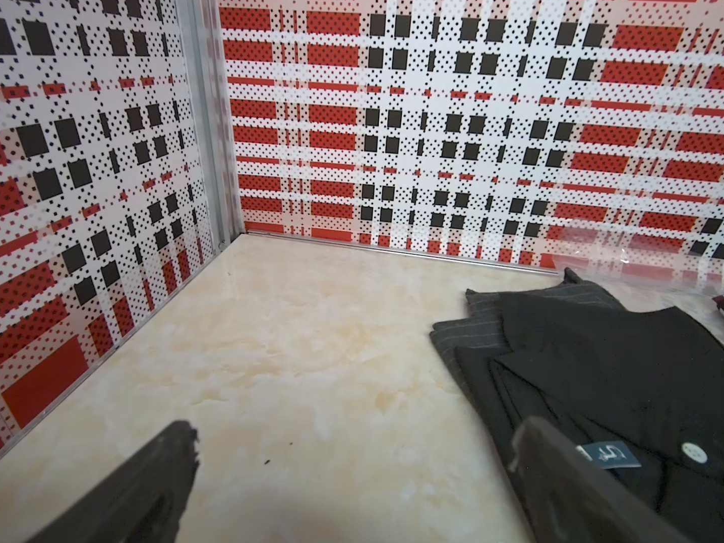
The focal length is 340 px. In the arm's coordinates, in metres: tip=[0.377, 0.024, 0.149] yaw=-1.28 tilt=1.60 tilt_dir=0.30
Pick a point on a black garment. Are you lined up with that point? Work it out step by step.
Black garment: at (630, 377)
Spot straight below the gripper: below the picture
Offset right in the picture ≈ 0.224 m
Offset up in the picture ≈ 0.137 m
Picture right, in the arm's axes = (cos(yaw), sin(yaw)) = (cos(-1.28), sin(-1.28)) = (0.287, -0.958)
Picture up, in the arm's axes = (-sin(yaw), cos(yaw)) = (0.958, 0.287)
Move = offset right * picture right + offset up * picture up = 0.224 * (0.287, -0.958) + 0.137 * (0.958, 0.287) = (0.196, -0.175) m
New position = tip + move = (0.377, 0.024) + (0.196, -0.175) = (0.573, -0.151) m
Length of the move = sqrt(0.196^2 + (-0.175)^2) = 0.263 m
Lined up (within 0.02 m)? 0.263 >= 0.02, so no
